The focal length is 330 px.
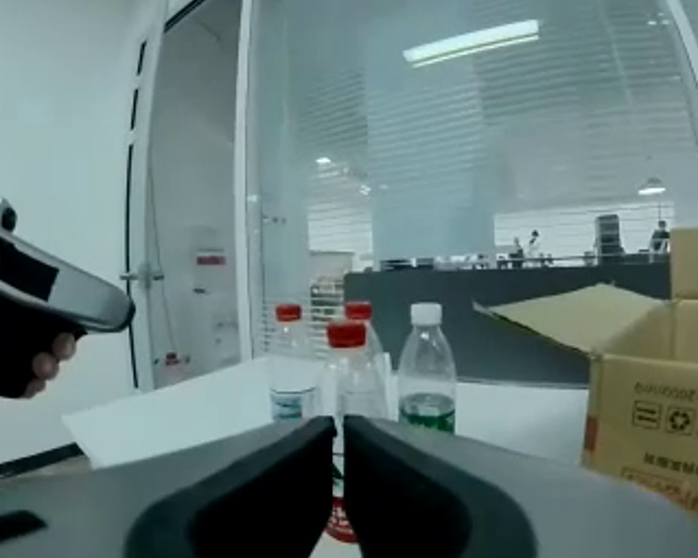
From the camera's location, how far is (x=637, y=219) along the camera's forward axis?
58.3 centimetres

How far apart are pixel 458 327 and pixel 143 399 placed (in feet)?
2.377

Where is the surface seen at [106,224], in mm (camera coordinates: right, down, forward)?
(-1415, -306, 1639)

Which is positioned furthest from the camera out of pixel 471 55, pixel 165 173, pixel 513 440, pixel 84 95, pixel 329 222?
pixel 165 173

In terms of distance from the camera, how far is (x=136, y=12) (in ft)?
5.091

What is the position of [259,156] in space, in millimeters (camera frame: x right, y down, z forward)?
(-312, -427, 1081)

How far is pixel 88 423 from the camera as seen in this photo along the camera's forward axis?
1.651 feet

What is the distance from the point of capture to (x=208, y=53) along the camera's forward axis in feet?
6.522

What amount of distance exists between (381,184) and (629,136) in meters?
0.616

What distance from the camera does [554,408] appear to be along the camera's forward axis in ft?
1.791

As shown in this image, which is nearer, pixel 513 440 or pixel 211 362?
pixel 513 440

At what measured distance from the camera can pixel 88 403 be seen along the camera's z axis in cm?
155.4

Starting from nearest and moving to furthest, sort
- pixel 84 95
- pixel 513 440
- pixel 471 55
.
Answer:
pixel 513 440
pixel 471 55
pixel 84 95

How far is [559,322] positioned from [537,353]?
47.7cm

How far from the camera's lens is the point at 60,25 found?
1207 mm

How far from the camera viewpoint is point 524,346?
2.189ft

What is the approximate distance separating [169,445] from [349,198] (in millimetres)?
744

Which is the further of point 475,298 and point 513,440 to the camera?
point 475,298

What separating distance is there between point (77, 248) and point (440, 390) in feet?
6.569

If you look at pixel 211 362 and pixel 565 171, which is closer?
pixel 565 171

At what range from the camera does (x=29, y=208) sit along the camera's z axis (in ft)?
4.186

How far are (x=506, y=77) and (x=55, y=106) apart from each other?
7.078ft

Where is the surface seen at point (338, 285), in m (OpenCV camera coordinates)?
(-0.032, 0.020, 0.964)
